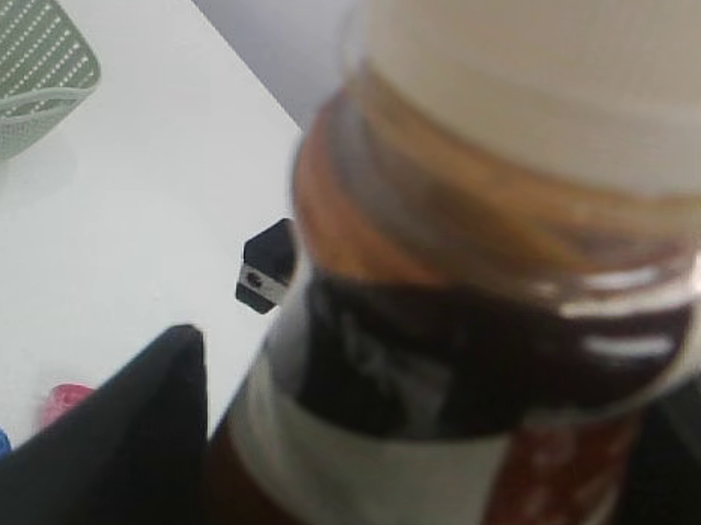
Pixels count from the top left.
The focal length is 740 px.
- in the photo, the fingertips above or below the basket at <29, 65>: below
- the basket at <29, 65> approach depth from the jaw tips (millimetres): 380
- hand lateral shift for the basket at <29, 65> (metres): left by 0.23
